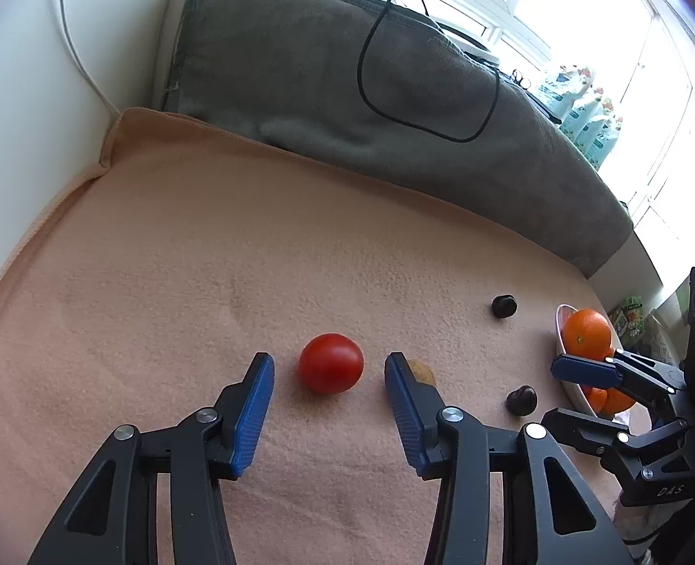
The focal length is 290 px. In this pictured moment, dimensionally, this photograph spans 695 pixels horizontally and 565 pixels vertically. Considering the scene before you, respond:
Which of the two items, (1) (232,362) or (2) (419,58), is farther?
(2) (419,58)

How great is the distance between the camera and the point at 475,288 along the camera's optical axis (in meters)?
0.269

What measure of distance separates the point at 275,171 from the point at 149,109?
0.145 metres

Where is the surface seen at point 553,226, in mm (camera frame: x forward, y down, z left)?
(392, -94, -347)

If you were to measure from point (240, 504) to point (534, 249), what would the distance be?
501 millimetres

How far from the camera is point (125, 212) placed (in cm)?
16.4

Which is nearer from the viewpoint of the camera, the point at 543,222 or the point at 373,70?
the point at 373,70

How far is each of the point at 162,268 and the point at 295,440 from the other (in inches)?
4.91

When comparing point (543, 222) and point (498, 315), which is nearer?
point (498, 315)

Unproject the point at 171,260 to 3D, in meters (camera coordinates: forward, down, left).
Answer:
(0.158, -0.014, 0.110)

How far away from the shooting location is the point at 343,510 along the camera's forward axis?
4.09 inches

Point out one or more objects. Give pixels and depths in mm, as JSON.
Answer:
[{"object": "yellow-brown fruit", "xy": [423, 372], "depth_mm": 154}, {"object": "red tomato", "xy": [330, 363], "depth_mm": 135}, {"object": "peach blanket", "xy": [193, 278], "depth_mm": 157}]

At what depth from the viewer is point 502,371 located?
209 mm

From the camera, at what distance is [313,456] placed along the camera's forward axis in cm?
11.8

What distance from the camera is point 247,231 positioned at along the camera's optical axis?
0.200 meters

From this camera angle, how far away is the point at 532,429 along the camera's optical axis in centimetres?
6.5

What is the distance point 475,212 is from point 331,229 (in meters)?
0.222

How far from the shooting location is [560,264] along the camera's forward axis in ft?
1.432
